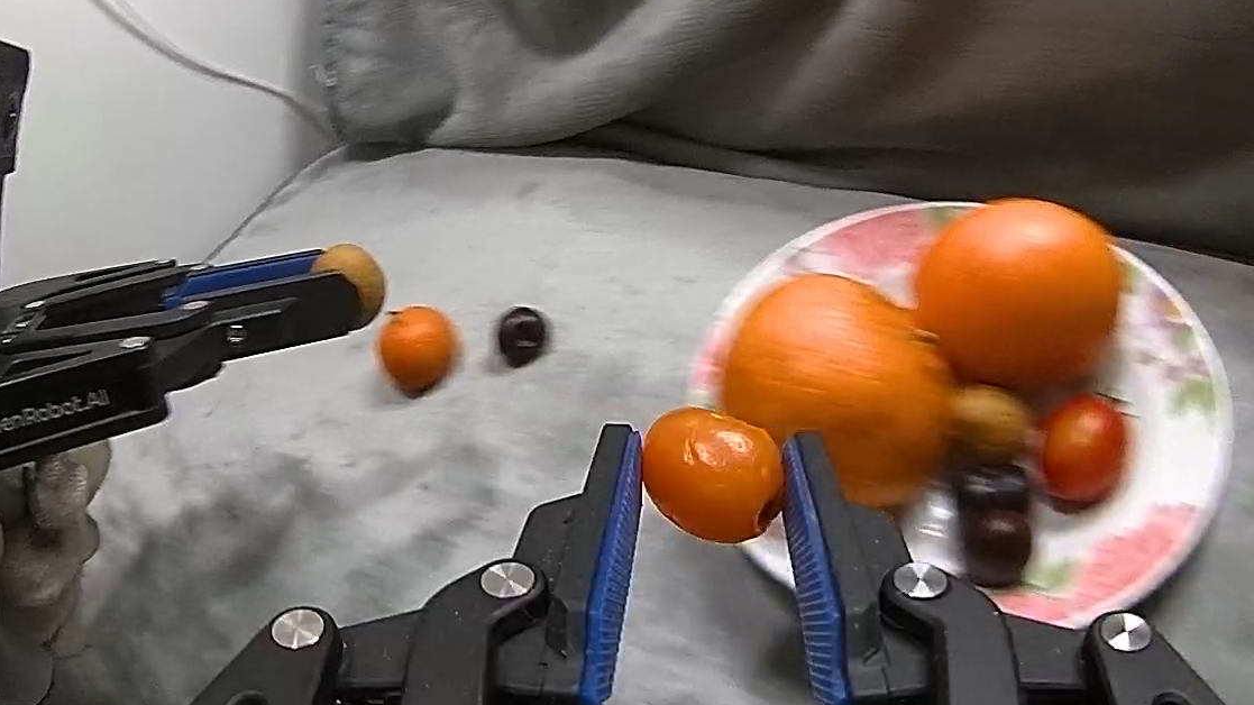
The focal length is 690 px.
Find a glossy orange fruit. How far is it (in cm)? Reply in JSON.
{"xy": [710, 472], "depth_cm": 12.3}
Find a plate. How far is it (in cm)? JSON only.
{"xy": [1186, 351], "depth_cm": 19.4}
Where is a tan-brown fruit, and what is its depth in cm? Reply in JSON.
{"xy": [989, 422], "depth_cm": 19.5}
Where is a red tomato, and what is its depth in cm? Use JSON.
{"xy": [1083, 449], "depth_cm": 17.9}
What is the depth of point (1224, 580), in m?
0.155
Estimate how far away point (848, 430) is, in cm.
17.0
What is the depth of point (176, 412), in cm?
29.0
